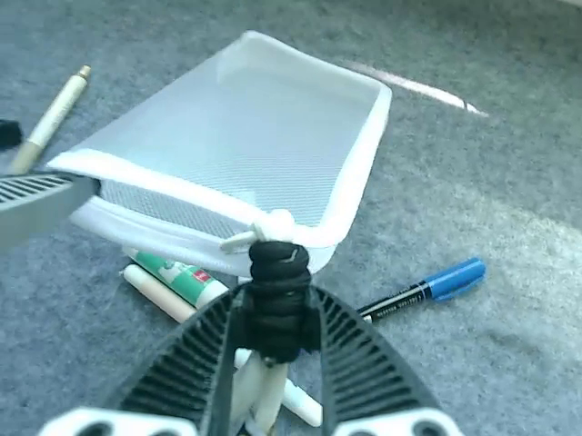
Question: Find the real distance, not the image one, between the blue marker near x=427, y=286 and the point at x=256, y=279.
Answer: 15.6 cm

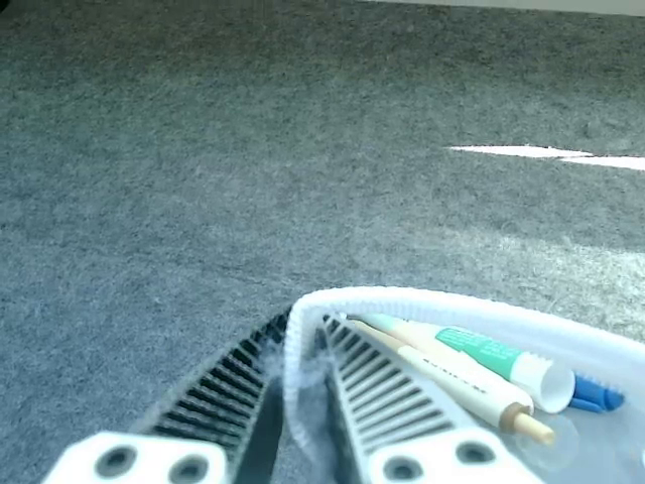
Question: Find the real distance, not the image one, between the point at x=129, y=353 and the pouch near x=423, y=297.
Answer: 25.6 cm

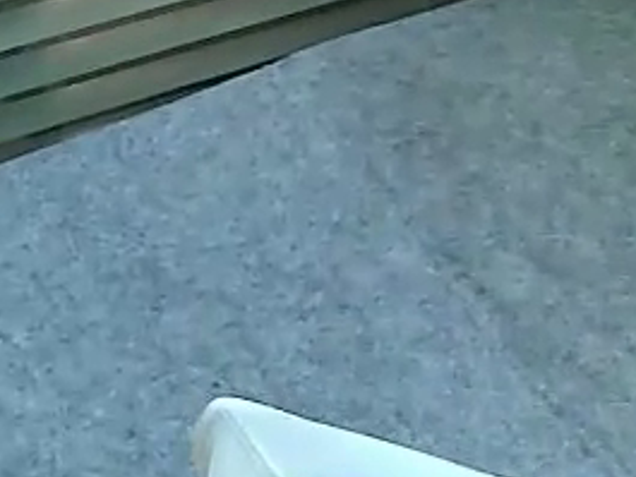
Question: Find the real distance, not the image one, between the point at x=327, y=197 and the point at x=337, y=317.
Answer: 6.2 cm

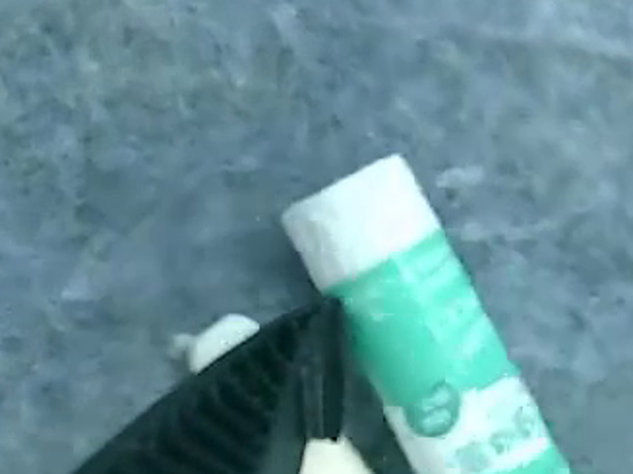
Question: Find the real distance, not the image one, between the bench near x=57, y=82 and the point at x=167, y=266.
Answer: 3.1 cm

